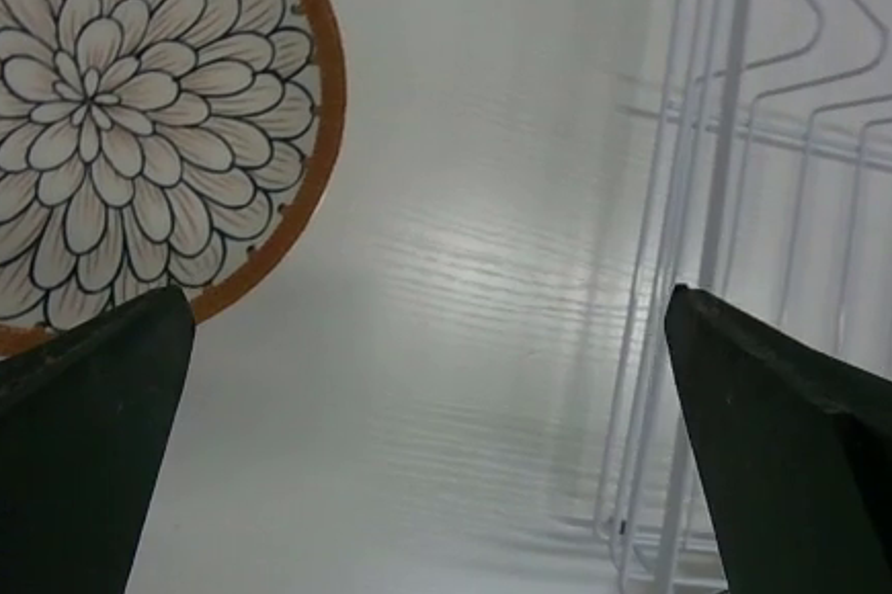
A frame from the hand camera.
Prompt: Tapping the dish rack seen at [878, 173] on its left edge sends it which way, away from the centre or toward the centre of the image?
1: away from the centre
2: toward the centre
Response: 1

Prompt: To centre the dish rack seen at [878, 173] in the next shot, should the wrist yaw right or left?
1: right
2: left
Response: 1

